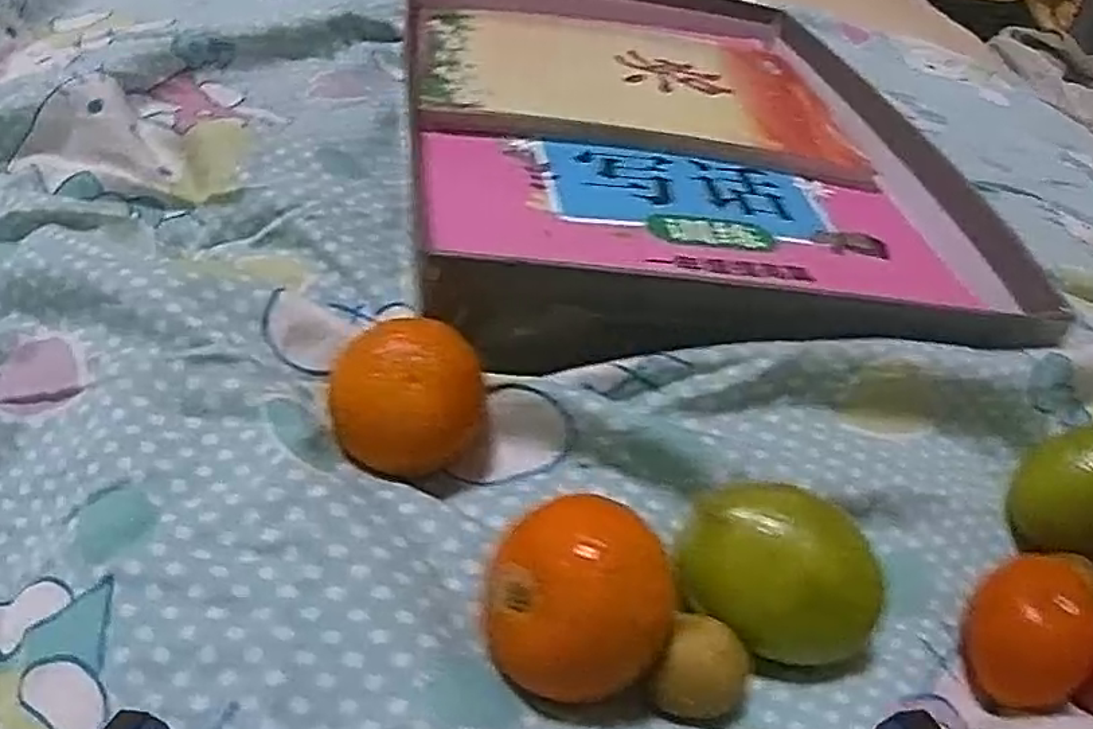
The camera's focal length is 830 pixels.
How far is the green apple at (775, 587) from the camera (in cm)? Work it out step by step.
True size ~ 3.7 cm
Opposite edges: (745, 646), (821, 498)
Size in pixels = sqrt((821 - 745)**2 + (646 - 498)**2) = 166 px
Distance from the camera = focal length * true size / size in pixels = 830 * 3.7 / 166 = 18.5 cm
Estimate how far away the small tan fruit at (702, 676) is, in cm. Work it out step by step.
True size ~ 2.2 cm
Opposite edges: (685, 724), (722, 625)
Size in pixels = sqrt((722 - 685)**2 + (724 - 625)**2) = 106 px
Distance from the camera = focal length * true size / size in pixels = 830 * 2.2 / 106 = 17.2 cm
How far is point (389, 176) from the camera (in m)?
0.282
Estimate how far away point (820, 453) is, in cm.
21.4
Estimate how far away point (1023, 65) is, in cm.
121.6
